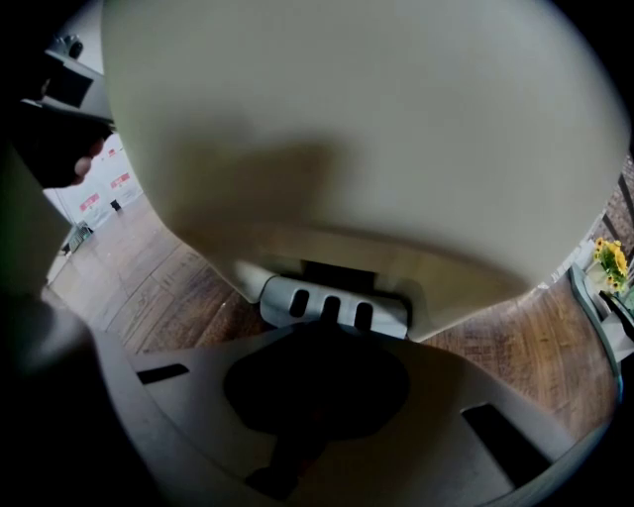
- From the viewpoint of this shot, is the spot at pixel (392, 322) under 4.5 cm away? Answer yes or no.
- No
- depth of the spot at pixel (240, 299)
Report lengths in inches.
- 5.2 in
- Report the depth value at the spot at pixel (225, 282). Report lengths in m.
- 0.148 m
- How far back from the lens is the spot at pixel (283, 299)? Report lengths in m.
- 0.115 m
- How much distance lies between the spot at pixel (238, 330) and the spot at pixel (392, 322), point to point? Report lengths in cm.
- 12.8 cm
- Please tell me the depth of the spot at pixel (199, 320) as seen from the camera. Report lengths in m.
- 0.115 m
